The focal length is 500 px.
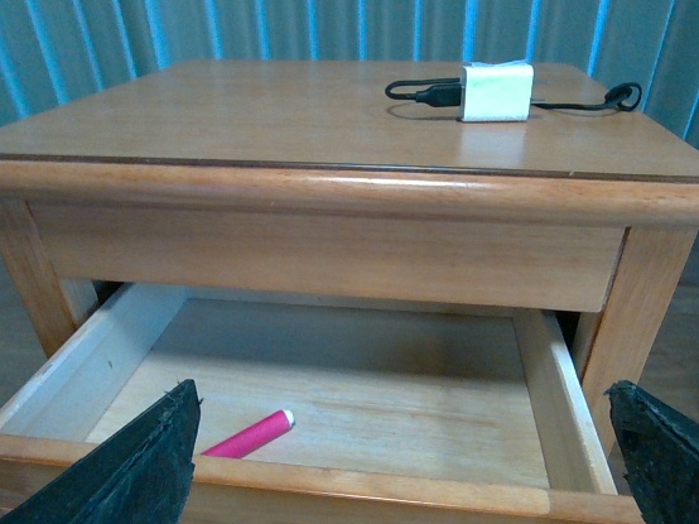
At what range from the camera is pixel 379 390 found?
0.42 m

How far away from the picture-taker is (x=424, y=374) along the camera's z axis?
437mm

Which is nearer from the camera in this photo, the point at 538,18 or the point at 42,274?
the point at 42,274

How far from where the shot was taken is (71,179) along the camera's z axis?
11.89 inches

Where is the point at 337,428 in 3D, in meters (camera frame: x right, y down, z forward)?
(-0.009, 0.130, 0.387)

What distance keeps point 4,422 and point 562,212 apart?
344mm

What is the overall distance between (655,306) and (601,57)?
3.937ft

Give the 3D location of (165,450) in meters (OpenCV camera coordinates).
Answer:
(-0.031, 0.032, 0.083)

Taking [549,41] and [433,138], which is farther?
[549,41]

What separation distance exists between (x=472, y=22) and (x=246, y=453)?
3.850 feet

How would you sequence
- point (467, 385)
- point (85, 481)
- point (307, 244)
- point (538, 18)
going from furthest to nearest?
point (538, 18) → point (467, 385) → point (307, 244) → point (85, 481)

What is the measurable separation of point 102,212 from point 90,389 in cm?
14.4

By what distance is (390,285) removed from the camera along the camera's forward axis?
1.056 feet

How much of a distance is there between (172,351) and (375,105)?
289 mm

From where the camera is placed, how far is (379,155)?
0.30 metres

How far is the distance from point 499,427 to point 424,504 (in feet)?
0.63

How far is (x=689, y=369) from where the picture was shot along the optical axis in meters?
0.95

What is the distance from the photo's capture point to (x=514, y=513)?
204 millimetres

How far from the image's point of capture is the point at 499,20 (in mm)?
1213

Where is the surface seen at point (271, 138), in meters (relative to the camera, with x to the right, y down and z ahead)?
(-0.052, -0.082, 0.339)

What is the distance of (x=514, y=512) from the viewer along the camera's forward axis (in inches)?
8.04

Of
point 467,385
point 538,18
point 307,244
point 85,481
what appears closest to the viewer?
point 85,481

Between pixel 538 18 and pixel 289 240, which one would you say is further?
pixel 538 18
